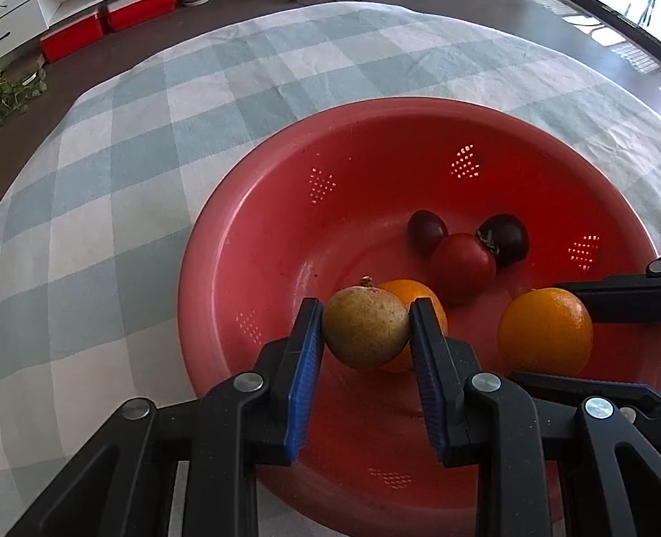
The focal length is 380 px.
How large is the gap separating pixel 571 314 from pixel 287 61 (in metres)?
0.29

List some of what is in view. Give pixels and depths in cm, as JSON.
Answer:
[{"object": "yellow-brown round fruit", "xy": [365, 326], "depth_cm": 10.7}, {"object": "red colander bowl", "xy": [231, 251], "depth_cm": 14.2}, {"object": "red tomato", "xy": [463, 260], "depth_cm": 16.1}, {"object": "orange", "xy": [546, 330], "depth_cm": 11.1}]

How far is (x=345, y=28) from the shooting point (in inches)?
12.67

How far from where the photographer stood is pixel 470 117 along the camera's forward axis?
171 mm

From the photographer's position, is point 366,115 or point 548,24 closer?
point 366,115

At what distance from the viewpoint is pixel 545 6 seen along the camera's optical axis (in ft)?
4.57

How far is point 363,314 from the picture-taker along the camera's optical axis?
0.11m

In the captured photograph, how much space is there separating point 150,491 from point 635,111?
432mm

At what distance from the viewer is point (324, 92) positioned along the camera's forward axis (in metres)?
0.27

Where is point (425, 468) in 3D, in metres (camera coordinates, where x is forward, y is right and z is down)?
(0.124, 0.033, 0.076)

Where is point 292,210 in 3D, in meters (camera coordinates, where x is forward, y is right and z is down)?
(0.174, -0.018, -0.027)

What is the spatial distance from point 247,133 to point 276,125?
0.02 meters

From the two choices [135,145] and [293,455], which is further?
[135,145]

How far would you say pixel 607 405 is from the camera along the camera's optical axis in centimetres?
6.3

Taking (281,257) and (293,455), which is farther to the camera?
(281,257)

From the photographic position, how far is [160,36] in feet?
4.18

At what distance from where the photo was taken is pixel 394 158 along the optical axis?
0.610 feet

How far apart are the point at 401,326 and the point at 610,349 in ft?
0.32
